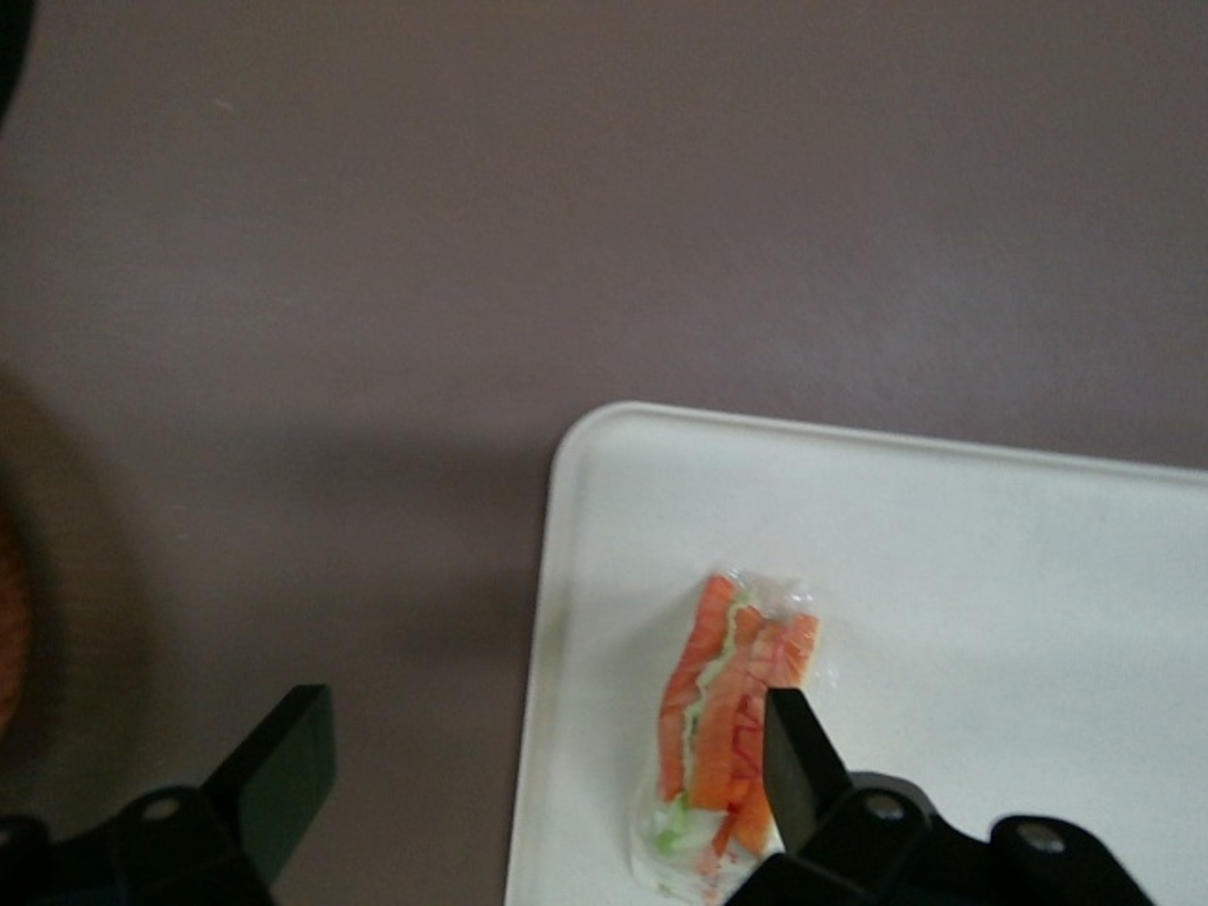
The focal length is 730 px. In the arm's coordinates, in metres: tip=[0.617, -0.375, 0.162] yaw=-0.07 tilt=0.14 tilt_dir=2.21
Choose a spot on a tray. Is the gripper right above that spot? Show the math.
Tray: pixel (1012, 595)
Spot straight below the gripper: (612, 558)
Offset right in the image ~ 0.171 m
Offset up in the image ~ -0.016 m
Image right, in the arm's axes = (cos(yaw), sin(yaw)) = (cos(-0.07), sin(-0.07)) = (0.998, -0.070)
Image up, in the arm's axes = (-sin(yaw), cos(yaw)) = (0.070, 0.998)
Move = offset right * image right + offset up * image up = 0.171 * (0.998, -0.070) + (-0.016) * (0.070, 0.998) = (0.170, -0.028) m
New position = tip + move = (0.617, -0.375) + (0.170, -0.028) = (0.787, -0.403) m
Distance to move = sqrt(0.170**2 + (-0.028)**2) = 0.172 m
Lined up (within 0.02 m)? 0.172 >= 0.02, so no
